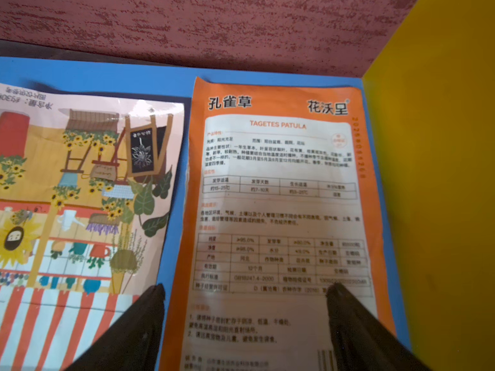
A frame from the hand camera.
tool tip to the orange-backed bag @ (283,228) along axis - 3.0 centimeters
fingertip-to-orange-backed bag lateral offset - Right by 2.1 centimeters
Vertical gripper aim correction toward the orange-backed bag (wrist cam) - Up
